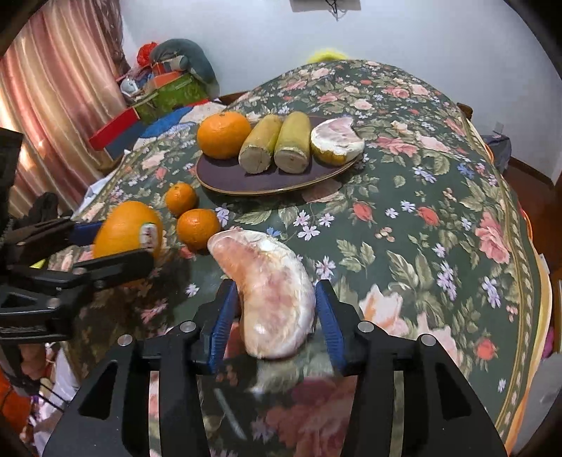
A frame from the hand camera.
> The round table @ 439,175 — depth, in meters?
It's roughly 0.181 m from the lens.
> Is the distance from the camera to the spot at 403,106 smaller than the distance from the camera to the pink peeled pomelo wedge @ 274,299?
No.
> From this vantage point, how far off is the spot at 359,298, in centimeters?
12.3 cm.
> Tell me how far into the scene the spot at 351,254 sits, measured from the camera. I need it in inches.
Estimated at 5.6 in.
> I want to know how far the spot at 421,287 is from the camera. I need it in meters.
Looks like 0.118 m.
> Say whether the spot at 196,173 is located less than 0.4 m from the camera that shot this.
Yes.
